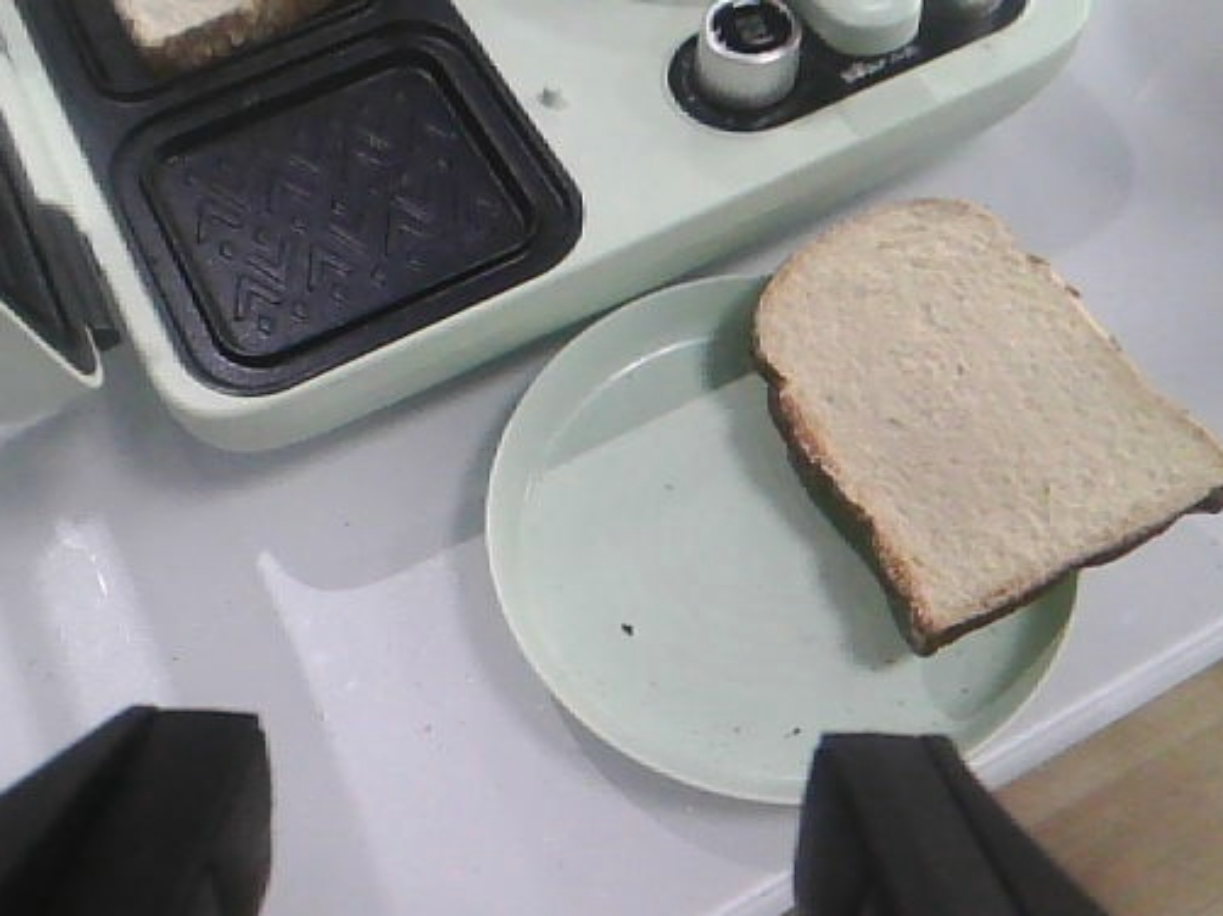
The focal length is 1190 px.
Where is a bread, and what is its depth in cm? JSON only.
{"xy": [951, 391], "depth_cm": 38.8}
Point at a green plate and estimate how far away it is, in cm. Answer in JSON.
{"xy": [685, 602], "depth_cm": 38.7}
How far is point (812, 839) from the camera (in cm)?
10.9
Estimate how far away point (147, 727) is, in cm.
10.7
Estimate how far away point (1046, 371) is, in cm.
38.7
